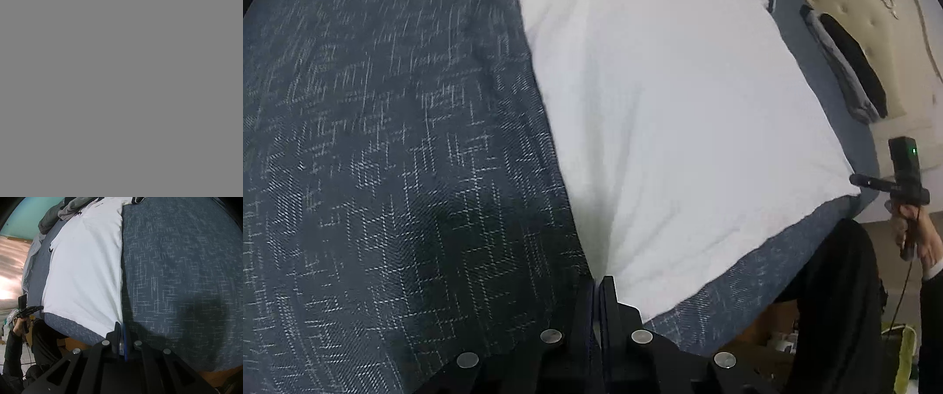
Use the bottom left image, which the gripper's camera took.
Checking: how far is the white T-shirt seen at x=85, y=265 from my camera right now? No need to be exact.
I'd say 24 centimetres.
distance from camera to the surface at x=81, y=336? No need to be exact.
Looks like 23 centimetres.
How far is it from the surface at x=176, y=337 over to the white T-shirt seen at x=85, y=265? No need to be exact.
About 27 centimetres.
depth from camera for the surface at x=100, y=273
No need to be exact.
21 centimetres.
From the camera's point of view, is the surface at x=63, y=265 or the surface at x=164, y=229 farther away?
I think the surface at x=63, y=265.
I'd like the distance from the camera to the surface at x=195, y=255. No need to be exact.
11 centimetres or so.
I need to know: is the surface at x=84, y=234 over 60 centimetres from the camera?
no
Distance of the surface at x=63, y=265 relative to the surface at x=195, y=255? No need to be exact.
Approximately 42 centimetres.
